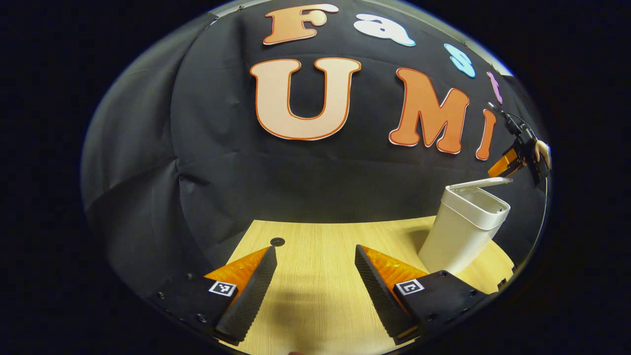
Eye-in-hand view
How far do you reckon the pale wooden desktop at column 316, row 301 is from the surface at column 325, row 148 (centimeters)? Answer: Approximately 47.5 centimeters.
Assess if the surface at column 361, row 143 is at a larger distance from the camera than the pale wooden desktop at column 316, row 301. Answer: yep
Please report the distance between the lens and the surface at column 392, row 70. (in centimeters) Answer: 30.8 centimeters or so.
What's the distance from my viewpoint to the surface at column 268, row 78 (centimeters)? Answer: Somewhere near 34.4 centimeters.
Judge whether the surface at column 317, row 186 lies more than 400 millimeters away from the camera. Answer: yep
